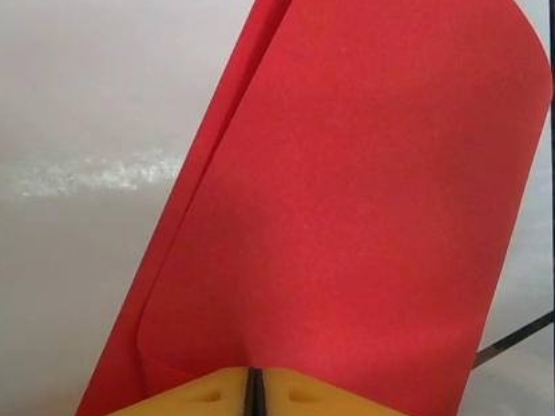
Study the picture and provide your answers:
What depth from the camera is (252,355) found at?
0.311 ft

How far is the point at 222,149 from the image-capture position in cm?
8.9

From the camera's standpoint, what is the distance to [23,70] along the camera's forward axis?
70 mm

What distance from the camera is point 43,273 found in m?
0.07

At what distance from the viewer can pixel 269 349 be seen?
0.10 meters

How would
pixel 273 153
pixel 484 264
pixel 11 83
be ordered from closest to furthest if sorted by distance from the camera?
pixel 11 83 < pixel 273 153 < pixel 484 264

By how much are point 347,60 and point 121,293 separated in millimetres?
61

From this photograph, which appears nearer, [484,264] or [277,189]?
[277,189]

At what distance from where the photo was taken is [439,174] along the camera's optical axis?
125 millimetres

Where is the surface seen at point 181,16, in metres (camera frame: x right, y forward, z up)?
(-0.016, 0.084, 0.031)

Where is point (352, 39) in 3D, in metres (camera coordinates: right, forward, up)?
(0.015, 0.105, 0.033)

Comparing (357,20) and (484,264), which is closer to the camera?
(357,20)

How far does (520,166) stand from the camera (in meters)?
0.15

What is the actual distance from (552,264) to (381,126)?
9.3 centimetres

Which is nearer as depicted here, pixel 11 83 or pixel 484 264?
pixel 11 83

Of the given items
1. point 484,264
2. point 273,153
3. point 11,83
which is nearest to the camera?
point 11,83

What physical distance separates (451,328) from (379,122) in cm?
5.6

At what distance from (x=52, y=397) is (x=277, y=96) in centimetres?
6.1

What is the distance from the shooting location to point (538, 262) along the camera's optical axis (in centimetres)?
16.3

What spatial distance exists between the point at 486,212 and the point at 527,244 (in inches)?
1.15

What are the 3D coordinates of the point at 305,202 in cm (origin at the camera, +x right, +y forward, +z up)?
(0.5, 10.0, 0.1)

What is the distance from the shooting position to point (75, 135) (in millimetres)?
75

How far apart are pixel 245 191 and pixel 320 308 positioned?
29mm
